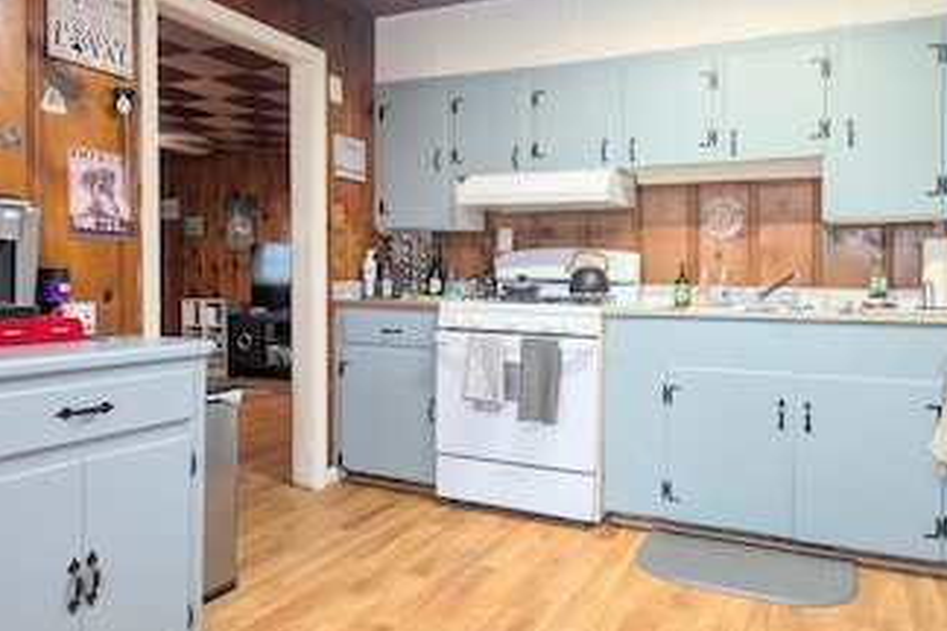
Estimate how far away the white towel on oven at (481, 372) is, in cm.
303.9
